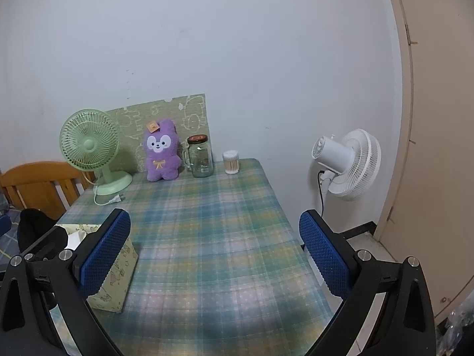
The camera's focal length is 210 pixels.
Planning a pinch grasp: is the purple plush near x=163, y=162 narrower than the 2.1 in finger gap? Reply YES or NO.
NO
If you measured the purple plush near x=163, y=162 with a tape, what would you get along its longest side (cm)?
21.4
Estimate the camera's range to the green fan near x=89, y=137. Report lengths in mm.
567
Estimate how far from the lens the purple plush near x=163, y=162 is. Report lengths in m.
0.712
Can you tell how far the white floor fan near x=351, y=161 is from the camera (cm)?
63.0
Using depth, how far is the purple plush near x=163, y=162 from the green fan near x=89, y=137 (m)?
0.275
